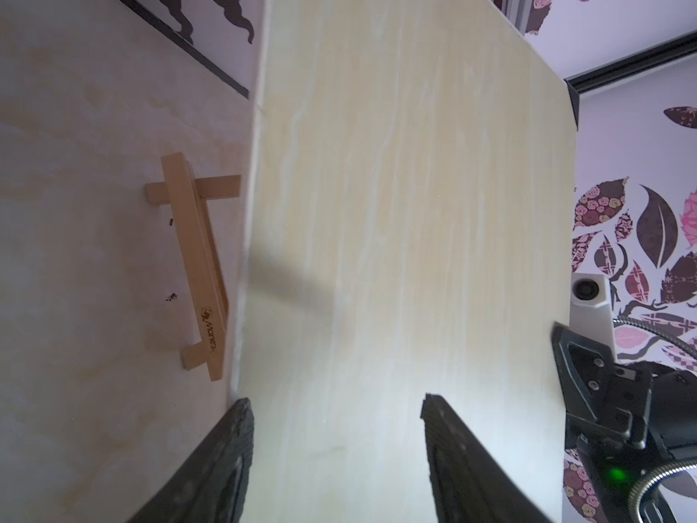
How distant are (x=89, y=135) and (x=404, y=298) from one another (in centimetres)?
29.2

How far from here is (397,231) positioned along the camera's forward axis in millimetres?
144

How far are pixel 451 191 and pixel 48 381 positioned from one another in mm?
286

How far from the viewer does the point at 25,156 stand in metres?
0.20

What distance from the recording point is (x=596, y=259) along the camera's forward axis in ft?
2.31

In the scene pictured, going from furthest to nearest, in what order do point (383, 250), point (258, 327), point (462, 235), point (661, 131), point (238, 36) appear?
point (661, 131)
point (238, 36)
point (462, 235)
point (383, 250)
point (258, 327)

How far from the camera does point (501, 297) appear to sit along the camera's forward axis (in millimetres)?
200

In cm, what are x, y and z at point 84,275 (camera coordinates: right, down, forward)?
(-20.7, 1.0, 21.8)

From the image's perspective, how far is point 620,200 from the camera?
2.250 feet

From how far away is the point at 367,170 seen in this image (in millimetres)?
133

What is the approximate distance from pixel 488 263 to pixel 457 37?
0.13 m

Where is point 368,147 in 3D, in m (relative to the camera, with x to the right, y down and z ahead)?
(0.009, -0.049, 0.133)

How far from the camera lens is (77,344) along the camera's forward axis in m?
0.21

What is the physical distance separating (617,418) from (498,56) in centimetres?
27.0

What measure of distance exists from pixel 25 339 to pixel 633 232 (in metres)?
0.98

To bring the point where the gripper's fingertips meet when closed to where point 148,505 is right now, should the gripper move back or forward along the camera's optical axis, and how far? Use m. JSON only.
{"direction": "back", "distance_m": 0.040}

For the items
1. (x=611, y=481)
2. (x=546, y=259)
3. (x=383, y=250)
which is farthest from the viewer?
(x=611, y=481)

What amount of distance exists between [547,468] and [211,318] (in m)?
0.29

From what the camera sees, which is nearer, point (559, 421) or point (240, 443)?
point (240, 443)

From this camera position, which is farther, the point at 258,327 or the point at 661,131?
the point at 661,131

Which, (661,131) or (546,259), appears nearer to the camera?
(546,259)

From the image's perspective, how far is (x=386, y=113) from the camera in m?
0.14

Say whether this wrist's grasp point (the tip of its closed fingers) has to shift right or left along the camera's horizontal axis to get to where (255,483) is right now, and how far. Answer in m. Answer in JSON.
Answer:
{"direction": "left", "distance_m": 0.027}

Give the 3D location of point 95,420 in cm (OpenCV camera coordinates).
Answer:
(-18.8, 11.1, 21.1)

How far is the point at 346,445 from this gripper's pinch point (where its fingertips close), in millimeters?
38

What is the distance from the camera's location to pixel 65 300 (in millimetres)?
205

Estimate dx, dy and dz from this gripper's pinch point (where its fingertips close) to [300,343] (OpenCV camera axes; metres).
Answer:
(-0.014, -0.018, 0.015)
